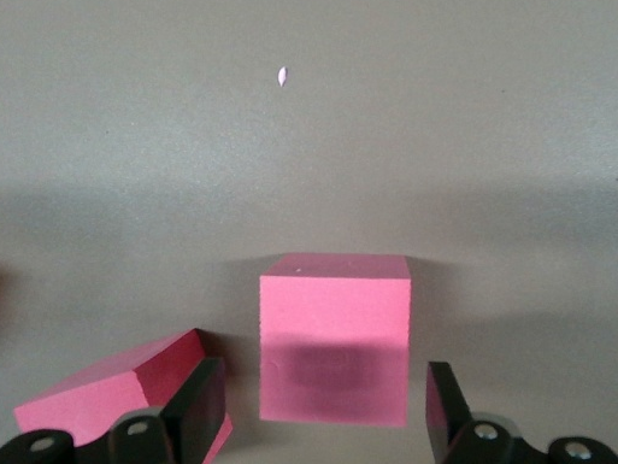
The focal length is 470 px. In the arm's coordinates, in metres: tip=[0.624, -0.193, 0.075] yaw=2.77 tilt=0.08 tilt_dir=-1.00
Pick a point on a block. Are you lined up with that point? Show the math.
Block: at (333, 309)
Going straight down, the gripper lands at: (332, 372)
Offset right in the picture ≈ 0.001 m
Offset up in the picture ≈ 0.026 m
Picture right, in the arm's axes = (cos(yaw), sin(yaw)) = (cos(2.77), sin(2.77)) = (-0.932, 0.363)
Picture up, in the arm's axes = (-sin(yaw), cos(yaw)) = (-0.363, -0.932)
Move = offset right * picture right + offset up * picture up = 0.001 * (-0.932, 0.363) + 0.026 * (-0.363, -0.932) = (-0.010, -0.024) m
Goal = tip + move = (0.624, -0.193) + (-0.010, -0.024) = (0.614, -0.217) m
Length of the move = sqrt((-0.010)^2 + (-0.024)^2) = 0.026 m
Lined up (within 0.02 m)? 0.026 >= 0.02, so no
